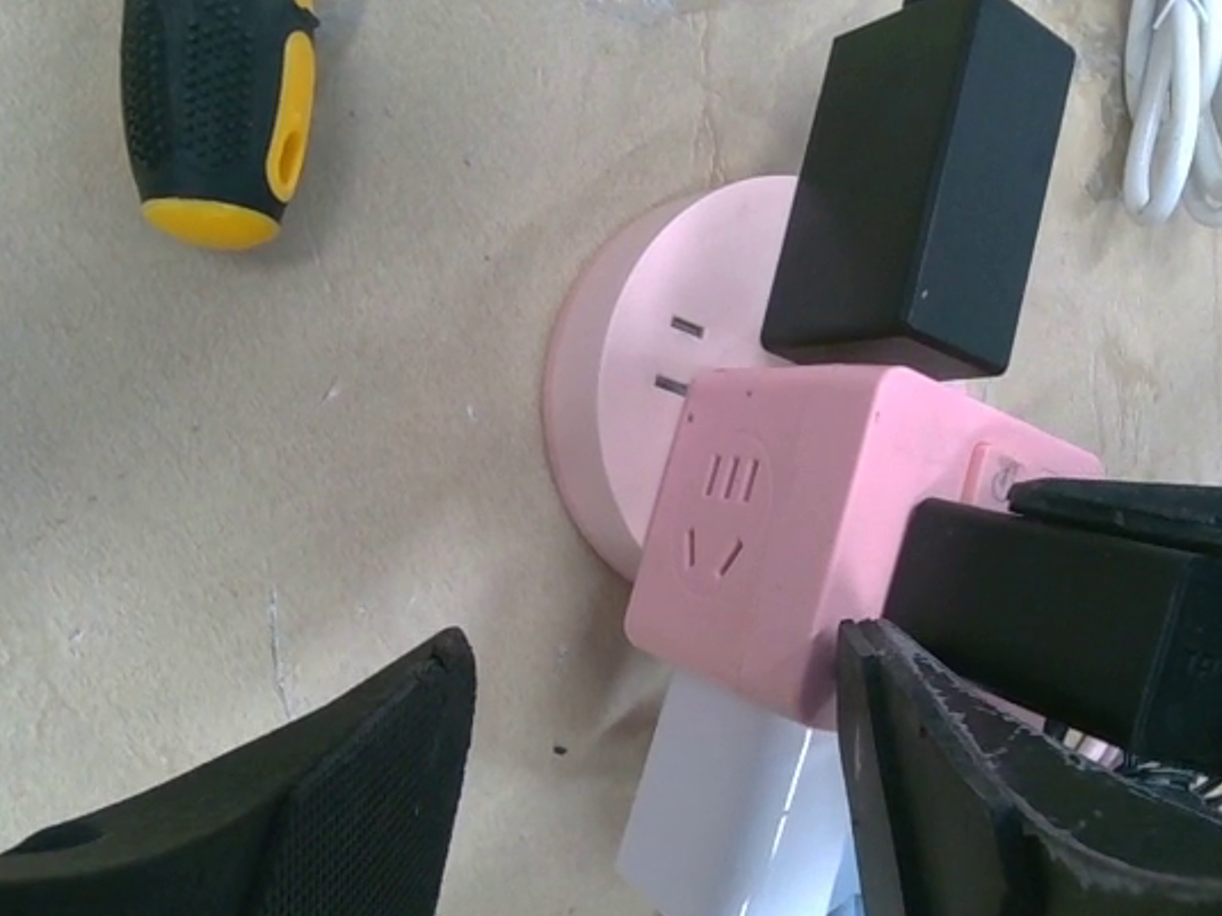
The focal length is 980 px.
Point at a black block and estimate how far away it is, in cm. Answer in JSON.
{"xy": [944, 94], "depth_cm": 17.9}
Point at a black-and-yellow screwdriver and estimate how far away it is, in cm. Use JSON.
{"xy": [218, 30], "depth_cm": 15.3}
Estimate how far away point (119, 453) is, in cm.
17.5
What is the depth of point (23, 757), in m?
0.17
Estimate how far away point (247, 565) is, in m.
0.19
